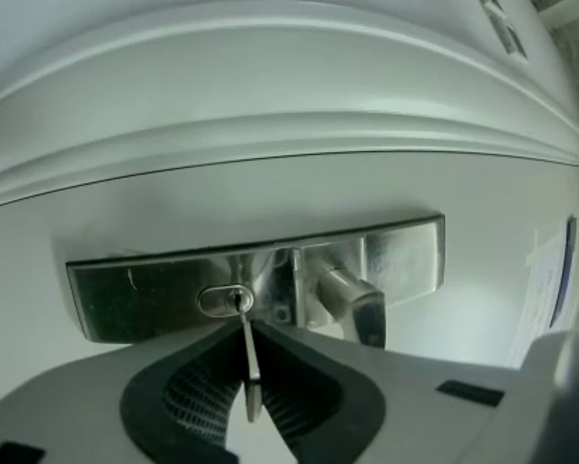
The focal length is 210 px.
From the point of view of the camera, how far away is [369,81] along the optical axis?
0.148 metres

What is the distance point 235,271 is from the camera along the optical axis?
0.137 meters

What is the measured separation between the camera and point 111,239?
4.69 inches

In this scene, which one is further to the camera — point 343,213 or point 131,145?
point 343,213

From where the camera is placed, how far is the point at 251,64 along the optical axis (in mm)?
121

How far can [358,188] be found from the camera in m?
0.168

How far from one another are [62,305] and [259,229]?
0.588ft

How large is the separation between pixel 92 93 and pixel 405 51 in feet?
0.842

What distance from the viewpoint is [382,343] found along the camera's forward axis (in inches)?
5.17

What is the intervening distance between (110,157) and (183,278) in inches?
4.06

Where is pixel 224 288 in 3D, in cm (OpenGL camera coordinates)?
(-4.2, -3.8, -13.6)

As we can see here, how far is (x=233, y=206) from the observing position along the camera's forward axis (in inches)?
5.60

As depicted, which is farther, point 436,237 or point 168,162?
point 436,237

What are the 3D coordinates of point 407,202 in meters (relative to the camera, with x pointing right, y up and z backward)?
(0.105, 0.025, -0.183)

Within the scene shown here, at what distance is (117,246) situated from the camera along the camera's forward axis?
121 mm

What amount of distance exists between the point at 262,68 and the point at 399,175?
0.140 m

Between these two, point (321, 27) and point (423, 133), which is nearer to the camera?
point (321, 27)

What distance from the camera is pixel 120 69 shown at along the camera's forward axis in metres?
0.095

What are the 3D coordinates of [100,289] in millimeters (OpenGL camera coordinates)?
(-132, -45, -112)

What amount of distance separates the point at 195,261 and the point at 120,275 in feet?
0.183

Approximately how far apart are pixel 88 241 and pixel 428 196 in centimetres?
29.2
